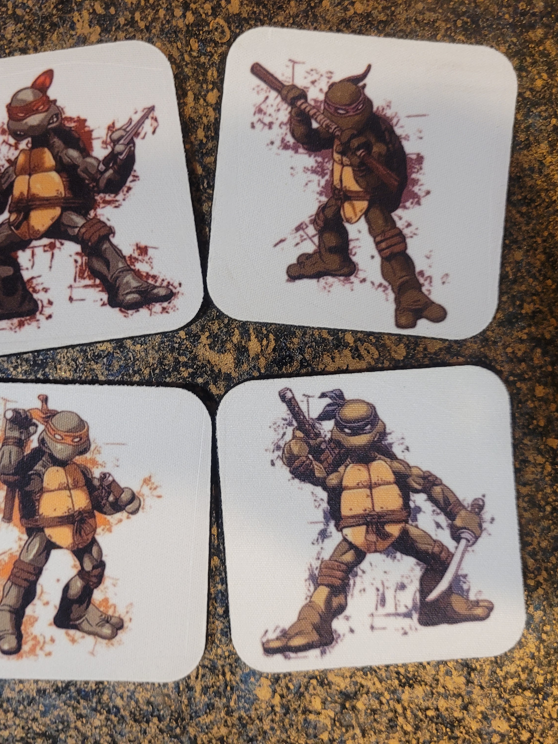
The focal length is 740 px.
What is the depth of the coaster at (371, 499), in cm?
25.1
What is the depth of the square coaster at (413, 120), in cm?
25.2
